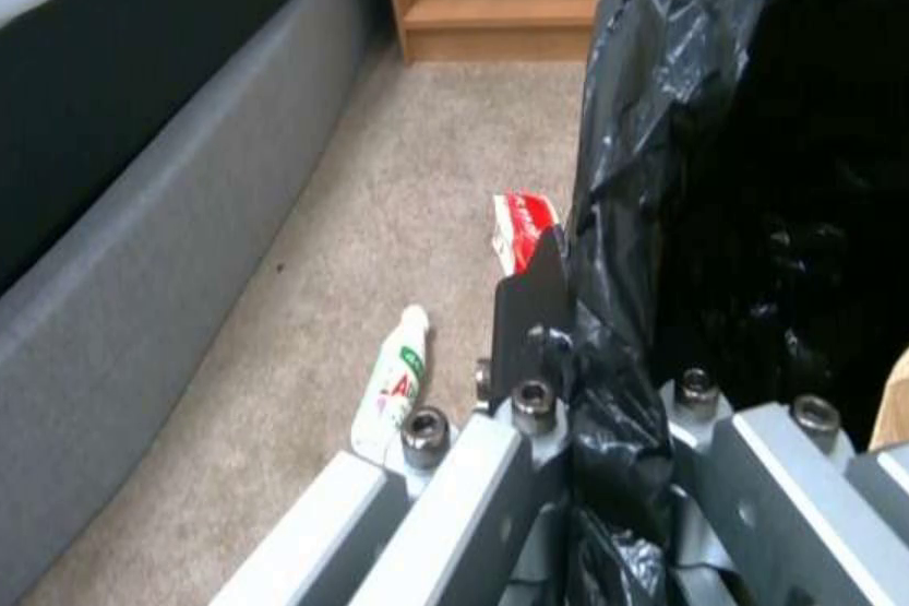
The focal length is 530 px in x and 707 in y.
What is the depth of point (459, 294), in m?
0.64
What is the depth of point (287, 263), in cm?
70.4
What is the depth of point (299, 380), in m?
0.59
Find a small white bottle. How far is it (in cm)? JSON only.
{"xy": [397, 376], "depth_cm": 51.7}
